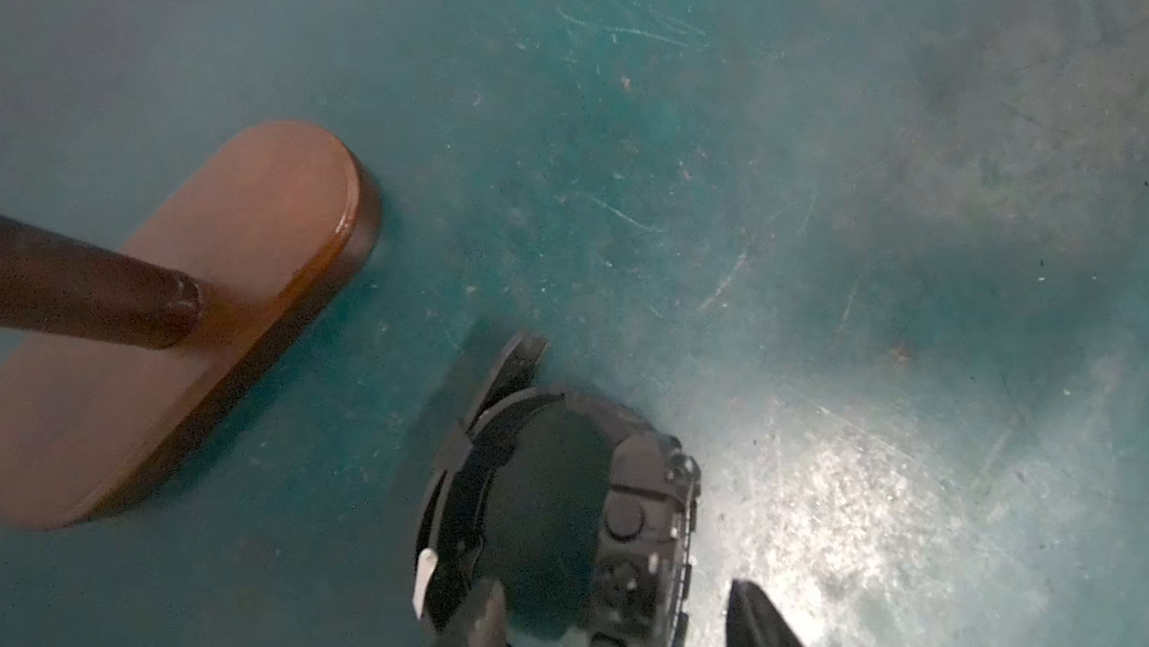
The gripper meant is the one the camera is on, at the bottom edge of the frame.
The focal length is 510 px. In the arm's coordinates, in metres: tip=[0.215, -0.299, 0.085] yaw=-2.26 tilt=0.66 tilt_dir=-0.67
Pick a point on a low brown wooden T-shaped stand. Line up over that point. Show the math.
Low brown wooden T-shaped stand: pixel (88, 417)
Where the gripper would land: (620, 531)
Error right in the image ≈ -0.167 m
Error up in the image ≈ 0.035 m
Image right, in the arm's axes = (cos(yaw), sin(yaw)) = (cos(-2.26), sin(-2.26)) = (-0.636, -0.772)
Image up, in the arm's axes = (-sin(yaw), cos(yaw)) = (0.772, -0.636)
Move = error right · image right + error up · image up = -0.167 · (-0.636, -0.772) + 0.035 · (0.772, -0.636) = (0.133, 0.107) m
Target = tip + move = (0.215, -0.299) + (0.133, 0.107) = (0.348, -0.192) m
Distance to move = √(0.133² + 0.107²) = 0.171 m
Lined up already (within 0.02 m)? 0.171 ≥ 0.02, so no
